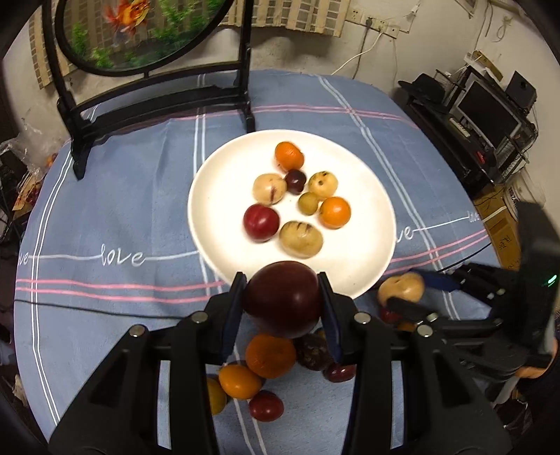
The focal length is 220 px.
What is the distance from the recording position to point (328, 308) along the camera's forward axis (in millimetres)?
86

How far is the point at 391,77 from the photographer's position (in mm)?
937

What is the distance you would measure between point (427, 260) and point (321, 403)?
0.238m

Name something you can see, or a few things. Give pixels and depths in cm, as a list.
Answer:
- dark red fruit (284, 303): 9.5 cm
- plate (217, 196): 25.2 cm

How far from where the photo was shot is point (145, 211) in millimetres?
239

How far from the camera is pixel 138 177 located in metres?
0.263

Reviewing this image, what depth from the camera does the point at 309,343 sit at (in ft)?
0.558

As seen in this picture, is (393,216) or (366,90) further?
(366,90)

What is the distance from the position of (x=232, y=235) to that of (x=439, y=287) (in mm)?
228

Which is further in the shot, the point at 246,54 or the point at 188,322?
the point at 246,54

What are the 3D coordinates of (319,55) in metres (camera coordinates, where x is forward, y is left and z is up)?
(0.815, -0.194, 0.819)

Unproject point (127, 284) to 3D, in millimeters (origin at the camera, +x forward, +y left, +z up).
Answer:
(190, 171, -70)

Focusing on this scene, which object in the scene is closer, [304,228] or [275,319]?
[275,319]

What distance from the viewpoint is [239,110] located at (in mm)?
378

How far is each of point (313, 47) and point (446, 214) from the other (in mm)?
956

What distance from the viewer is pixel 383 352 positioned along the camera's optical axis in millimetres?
54

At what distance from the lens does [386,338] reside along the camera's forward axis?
61 millimetres

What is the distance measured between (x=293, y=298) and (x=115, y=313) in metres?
0.214
